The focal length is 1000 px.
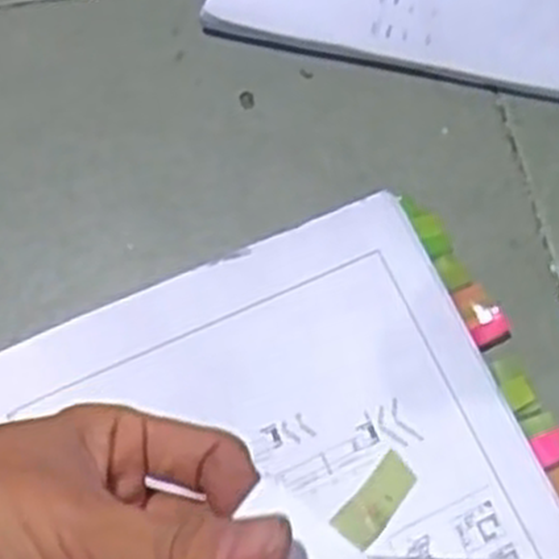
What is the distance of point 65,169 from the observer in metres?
0.509

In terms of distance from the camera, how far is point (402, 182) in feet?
1.606

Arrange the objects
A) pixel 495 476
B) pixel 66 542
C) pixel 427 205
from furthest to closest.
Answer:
pixel 427 205
pixel 495 476
pixel 66 542

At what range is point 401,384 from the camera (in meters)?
0.446

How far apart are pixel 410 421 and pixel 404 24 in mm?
213

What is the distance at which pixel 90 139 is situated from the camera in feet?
1.687

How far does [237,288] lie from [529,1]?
225 mm

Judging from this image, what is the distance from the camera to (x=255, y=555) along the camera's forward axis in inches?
10.14

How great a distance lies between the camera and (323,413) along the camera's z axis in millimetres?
443

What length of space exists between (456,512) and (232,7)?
0.928ft

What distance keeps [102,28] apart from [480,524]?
319 millimetres

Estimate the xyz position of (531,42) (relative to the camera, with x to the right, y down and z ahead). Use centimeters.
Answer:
(13.4, -12.5, 51.3)

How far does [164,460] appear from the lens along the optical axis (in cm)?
31.6

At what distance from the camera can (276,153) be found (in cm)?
50.3

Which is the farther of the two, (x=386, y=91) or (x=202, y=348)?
(x=386, y=91)

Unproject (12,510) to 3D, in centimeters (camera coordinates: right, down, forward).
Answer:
(-6.7, 5.8, 26.9)

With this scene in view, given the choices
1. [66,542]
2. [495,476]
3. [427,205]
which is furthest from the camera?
[427,205]

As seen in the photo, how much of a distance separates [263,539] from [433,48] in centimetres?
32.9

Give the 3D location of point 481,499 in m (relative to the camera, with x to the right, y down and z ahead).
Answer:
(0.086, 0.092, 0.426)

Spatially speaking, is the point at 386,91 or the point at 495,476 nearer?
the point at 495,476

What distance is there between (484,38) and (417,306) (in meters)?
0.159

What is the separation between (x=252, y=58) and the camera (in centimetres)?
52.4
